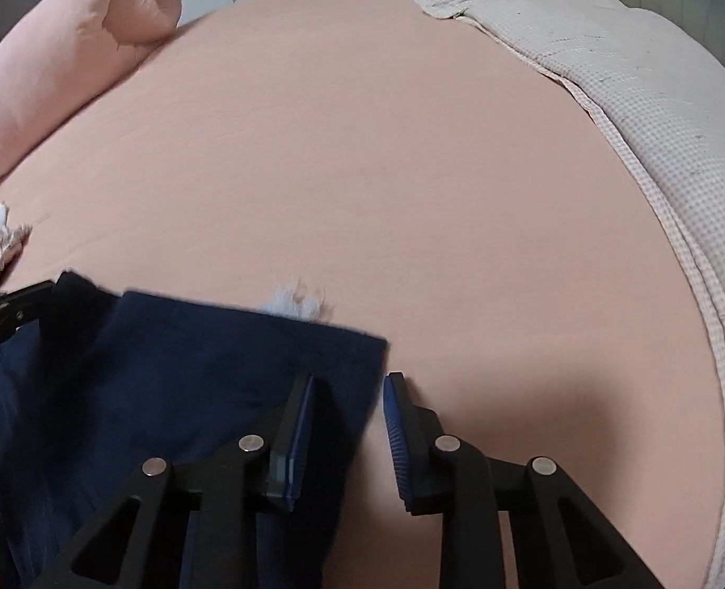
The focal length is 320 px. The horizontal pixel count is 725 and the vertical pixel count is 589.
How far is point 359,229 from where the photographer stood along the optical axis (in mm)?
120

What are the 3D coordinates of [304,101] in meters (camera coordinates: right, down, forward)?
(-0.033, -0.116, 0.168)

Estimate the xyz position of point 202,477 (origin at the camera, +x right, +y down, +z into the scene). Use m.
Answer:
(-0.036, 0.042, 0.059)

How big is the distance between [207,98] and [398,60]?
0.143m

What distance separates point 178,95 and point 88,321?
0.699 feet

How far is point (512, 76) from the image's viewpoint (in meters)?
0.171

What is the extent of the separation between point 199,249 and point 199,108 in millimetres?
140

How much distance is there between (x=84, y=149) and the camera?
0.201 metres

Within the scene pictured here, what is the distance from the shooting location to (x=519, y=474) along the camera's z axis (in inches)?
2.47

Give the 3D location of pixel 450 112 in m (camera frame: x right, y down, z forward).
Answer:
(0.048, -0.097, 0.150)

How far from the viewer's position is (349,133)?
0.147 meters

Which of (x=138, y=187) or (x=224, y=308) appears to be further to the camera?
(x=138, y=187)

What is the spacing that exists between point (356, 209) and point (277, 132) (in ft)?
0.247

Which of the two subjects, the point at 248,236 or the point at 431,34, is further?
the point at 431,34

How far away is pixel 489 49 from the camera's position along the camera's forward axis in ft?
0.636

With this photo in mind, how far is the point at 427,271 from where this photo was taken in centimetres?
10.9

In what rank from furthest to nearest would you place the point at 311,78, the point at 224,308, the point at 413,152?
the point at 311,78
the point at 413,152
the point at 224,308

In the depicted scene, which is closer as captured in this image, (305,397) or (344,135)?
(305,397)

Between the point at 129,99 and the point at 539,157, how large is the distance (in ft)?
1.251

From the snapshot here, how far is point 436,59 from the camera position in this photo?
0.603ft

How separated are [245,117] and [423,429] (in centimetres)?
19.0

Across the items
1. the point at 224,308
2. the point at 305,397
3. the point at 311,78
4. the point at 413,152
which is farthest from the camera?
the point at 311,78

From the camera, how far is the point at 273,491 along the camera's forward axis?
0.058m
